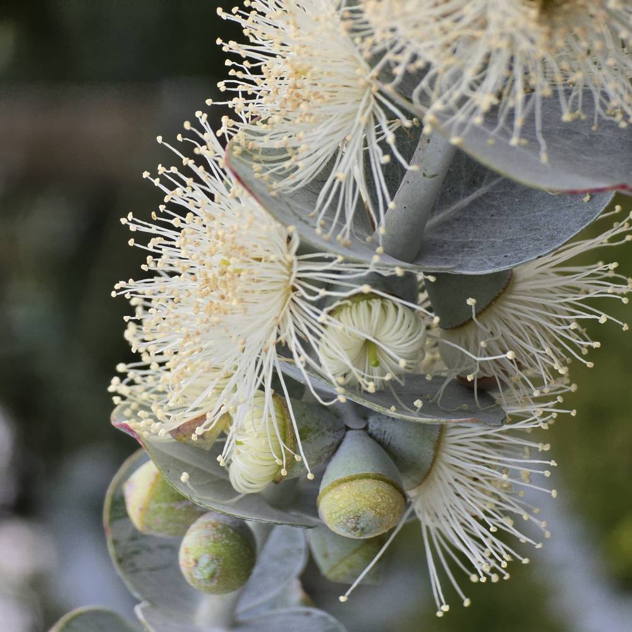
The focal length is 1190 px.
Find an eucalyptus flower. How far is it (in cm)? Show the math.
Position in the image: (232, 312)
Endpoints: (189, 125), (247, 484)
Size in pixels = sqrt((247 - 189)**2 + (484 - 125)**2) = 364 px
Physical size ~ 3.6 cm
Depth = focal length * physical size / size in pixels = 1190 * 3.6 / 364 = 11.8 cm
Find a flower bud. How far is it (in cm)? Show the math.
Position in the image: (270, 451)
Endpoints: (229, 469), (336, 417)
Size in pixels = sqrt((336 - 229)**2 + (469 - 417)**2) = 119 px
Physical size ~ 1.2 cm
Depth = focal length * physical size / size in pixels = 1190 * 1.2 / 119 = 12.0 cm
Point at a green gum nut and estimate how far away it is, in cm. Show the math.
Position in the image: (361, 490)
Endpoints: (359, 430), (361, 538)
Size in pixels = sqrt((361 - 359)**2 + (538 - 430)**2) = 108 px
Physical size ~ 1.0 cm
Depth = focal length * physical size / size in pixels = 1190 * 1.0 / 108 = 11.0 cm
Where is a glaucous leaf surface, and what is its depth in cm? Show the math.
Position in the image: (454, 223)
Endpoints: (239, 179), (586, 223)
Size in pixels = sqrt((586 - 239)**2 + (223 - 179)**2) = 350 px
Physical size ~ 3.4 cm
Depth = focal length * physical size / size in pixels = 1190 * 3.4 / 350 = 11.6 cm
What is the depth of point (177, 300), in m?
0.121
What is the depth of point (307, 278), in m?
0.116
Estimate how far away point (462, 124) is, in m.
0.098
